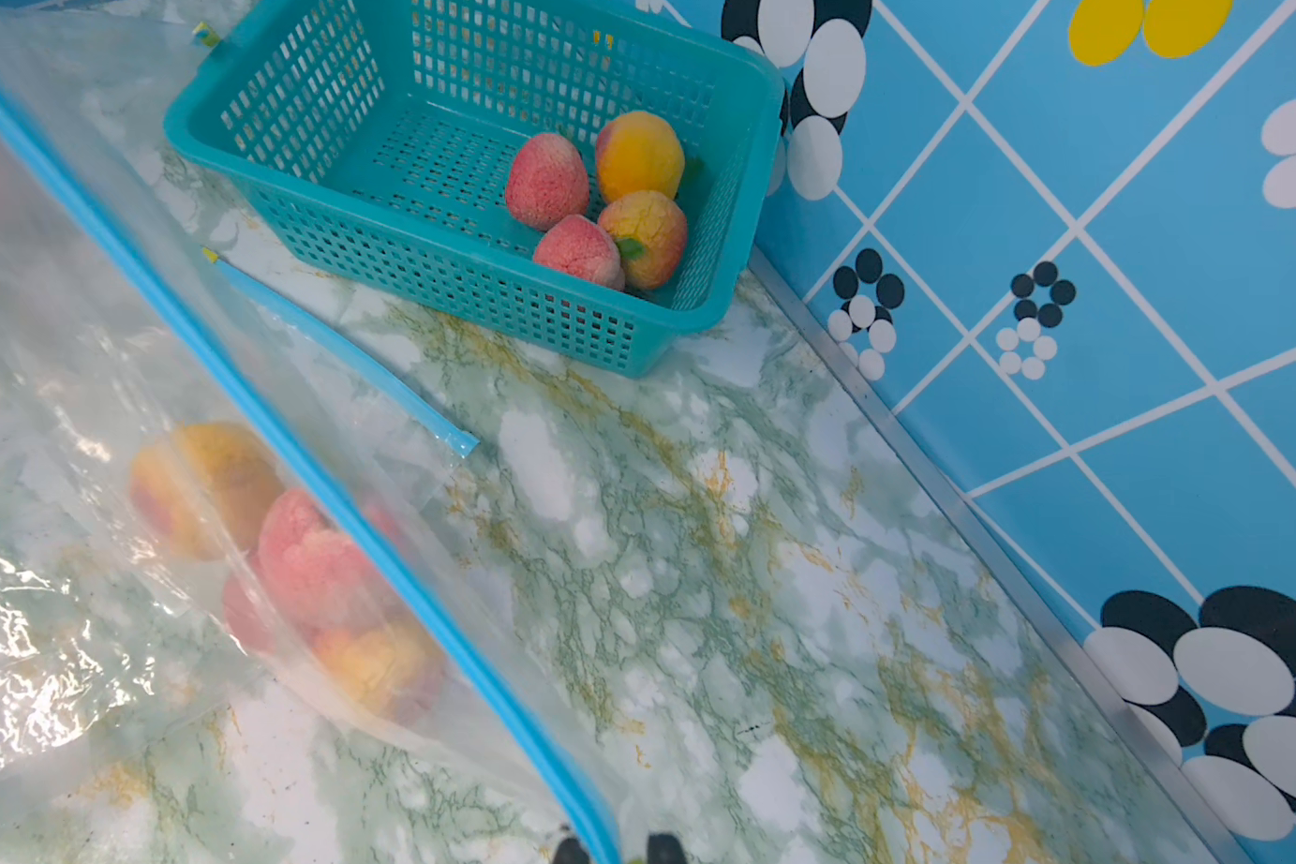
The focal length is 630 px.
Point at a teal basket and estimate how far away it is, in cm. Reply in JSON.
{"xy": [375, 92], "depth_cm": 52.3}
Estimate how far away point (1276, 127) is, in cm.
27.5
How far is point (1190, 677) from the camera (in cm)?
39.5
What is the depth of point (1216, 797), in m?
0.411
